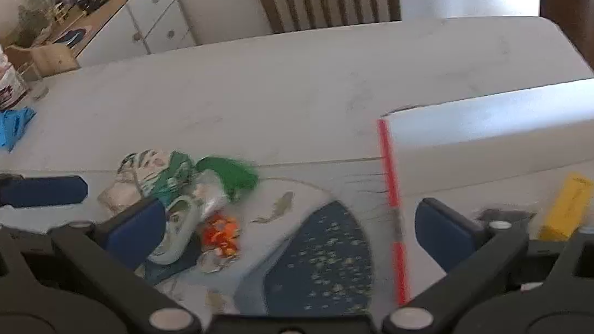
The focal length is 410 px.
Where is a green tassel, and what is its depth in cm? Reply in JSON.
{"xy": [227, 171], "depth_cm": 43.8}
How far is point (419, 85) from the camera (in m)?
0.509
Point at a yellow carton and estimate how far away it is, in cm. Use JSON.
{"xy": [566, 203], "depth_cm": 28.8}
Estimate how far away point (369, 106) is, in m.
0.505
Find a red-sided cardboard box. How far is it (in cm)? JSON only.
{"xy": [510, 128], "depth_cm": 32.6}
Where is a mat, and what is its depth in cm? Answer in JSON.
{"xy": [323, 259], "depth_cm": 36.0}
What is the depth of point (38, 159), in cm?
61.0
